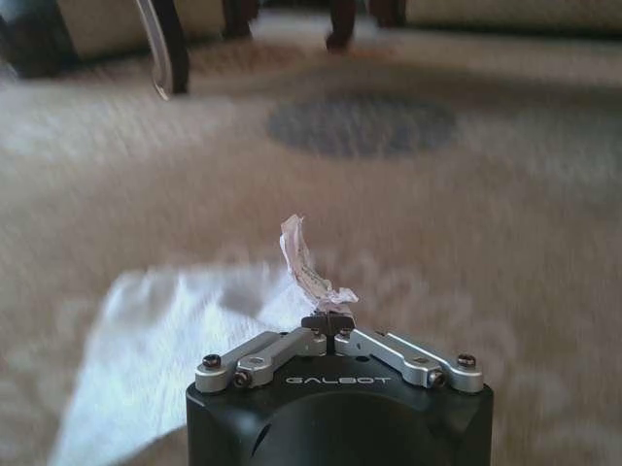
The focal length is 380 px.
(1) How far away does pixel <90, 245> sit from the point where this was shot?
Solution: 40.9 cm.
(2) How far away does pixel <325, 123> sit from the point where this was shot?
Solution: 69.0 cm.
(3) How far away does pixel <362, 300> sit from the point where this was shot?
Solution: 33.1 cm.
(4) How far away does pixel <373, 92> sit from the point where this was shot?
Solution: 84.4 cm.
